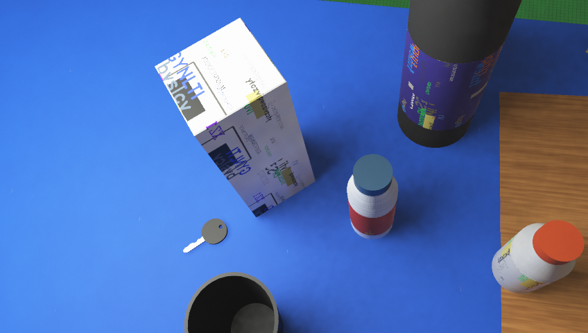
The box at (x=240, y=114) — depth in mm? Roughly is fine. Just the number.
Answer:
324
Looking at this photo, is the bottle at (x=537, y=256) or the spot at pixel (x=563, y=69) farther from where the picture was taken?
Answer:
spot at pixel (x=563, y=69)
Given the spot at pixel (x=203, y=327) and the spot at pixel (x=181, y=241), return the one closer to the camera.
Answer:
spot at pixel (x=203, y=327)
